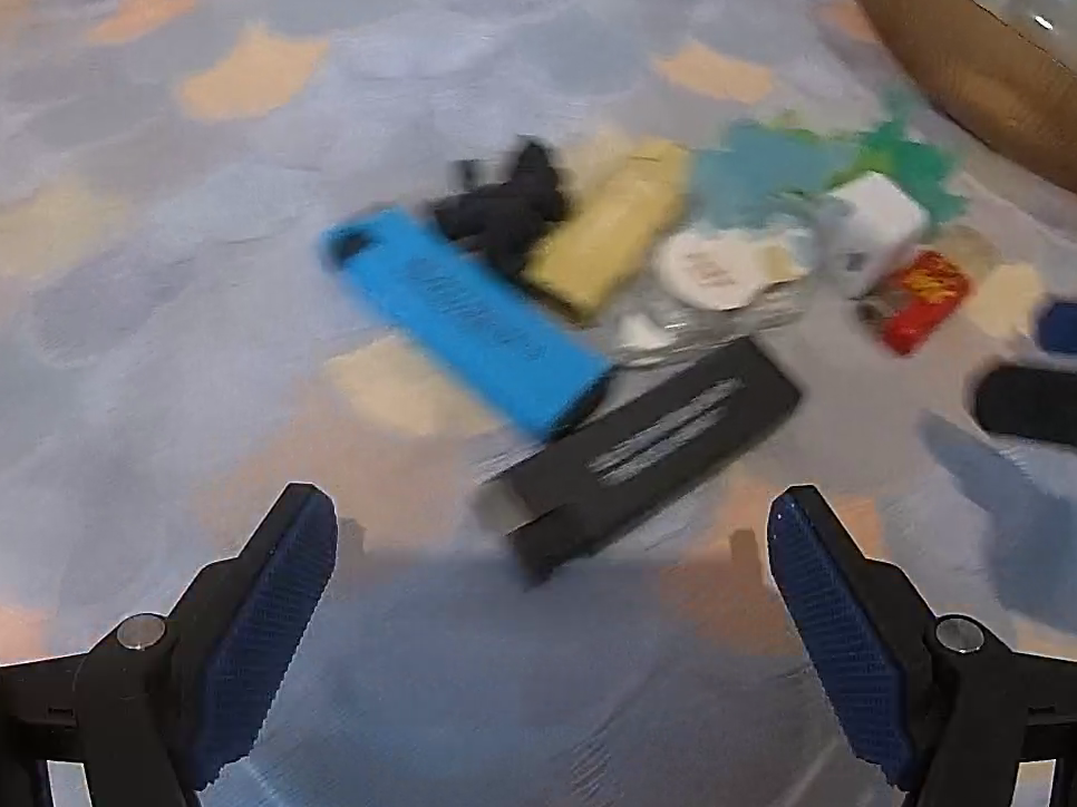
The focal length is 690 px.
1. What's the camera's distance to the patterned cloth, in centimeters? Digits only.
15.9
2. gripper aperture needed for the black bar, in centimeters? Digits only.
2.4
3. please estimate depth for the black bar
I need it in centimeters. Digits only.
14.4
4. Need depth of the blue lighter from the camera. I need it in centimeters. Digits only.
15.7
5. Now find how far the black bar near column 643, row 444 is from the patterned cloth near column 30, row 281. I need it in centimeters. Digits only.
17.6
